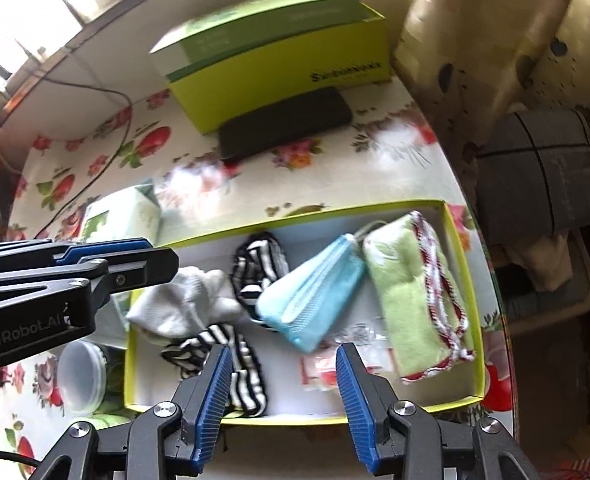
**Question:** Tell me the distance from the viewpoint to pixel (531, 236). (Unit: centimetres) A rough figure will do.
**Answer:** approx. 42 cm

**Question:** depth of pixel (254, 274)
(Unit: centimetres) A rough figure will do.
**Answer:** approx. 23 cm

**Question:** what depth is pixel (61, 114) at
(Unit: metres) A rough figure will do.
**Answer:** approx. 0.46 m

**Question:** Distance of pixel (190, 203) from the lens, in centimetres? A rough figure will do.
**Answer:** approx. 33 cm

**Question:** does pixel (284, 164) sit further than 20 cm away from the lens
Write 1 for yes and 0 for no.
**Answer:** 1

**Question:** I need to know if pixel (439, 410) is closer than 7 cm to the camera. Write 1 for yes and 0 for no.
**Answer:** 0

